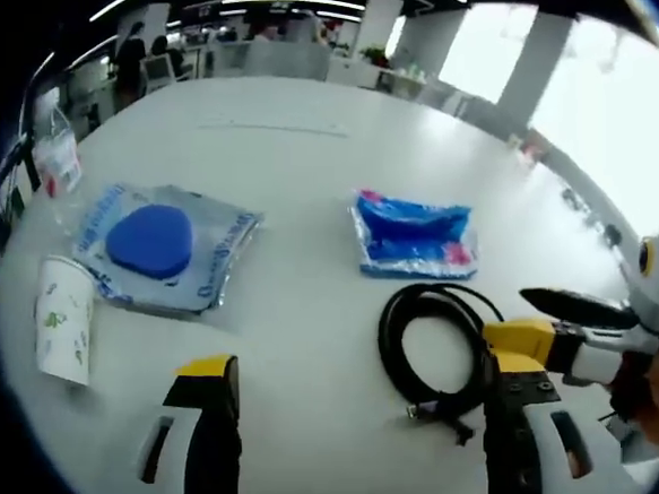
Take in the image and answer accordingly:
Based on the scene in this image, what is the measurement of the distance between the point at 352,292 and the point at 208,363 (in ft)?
0.406

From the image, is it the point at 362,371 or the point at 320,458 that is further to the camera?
the point at 362,371

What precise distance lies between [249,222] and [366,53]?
361.7cm

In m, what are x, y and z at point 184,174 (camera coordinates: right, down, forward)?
(-0.189, -0.093, 0.259)

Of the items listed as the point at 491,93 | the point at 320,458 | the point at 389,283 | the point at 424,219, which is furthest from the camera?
the point at 491,93

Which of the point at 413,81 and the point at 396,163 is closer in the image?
the point at 396,163

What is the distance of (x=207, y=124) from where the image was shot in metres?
0.370

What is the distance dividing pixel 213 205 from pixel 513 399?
0.254m

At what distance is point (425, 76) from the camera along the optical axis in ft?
7.976

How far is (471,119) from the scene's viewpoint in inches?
82.48

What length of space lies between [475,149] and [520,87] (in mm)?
2392

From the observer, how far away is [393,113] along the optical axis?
611mm

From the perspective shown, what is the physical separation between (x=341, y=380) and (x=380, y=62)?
3548 millimetres

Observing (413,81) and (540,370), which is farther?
(413,81)

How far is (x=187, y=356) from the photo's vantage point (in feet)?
0.428

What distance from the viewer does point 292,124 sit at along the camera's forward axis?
15.74 inches

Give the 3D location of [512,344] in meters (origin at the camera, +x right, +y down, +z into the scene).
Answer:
(0.110, 0.059, 0.105)

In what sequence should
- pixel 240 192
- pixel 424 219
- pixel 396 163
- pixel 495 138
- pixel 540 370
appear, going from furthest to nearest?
pixel 495 138 > pixel 396 163 > pixel 240 192 > pixel 424 219 > pixel 540 370

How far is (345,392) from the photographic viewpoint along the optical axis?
134mm

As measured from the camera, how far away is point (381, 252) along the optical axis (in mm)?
214

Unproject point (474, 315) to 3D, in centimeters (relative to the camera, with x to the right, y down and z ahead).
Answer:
(12.7, 6.1, 17.8)

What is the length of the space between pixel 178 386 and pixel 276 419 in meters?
0.072

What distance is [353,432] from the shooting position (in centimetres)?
11.6
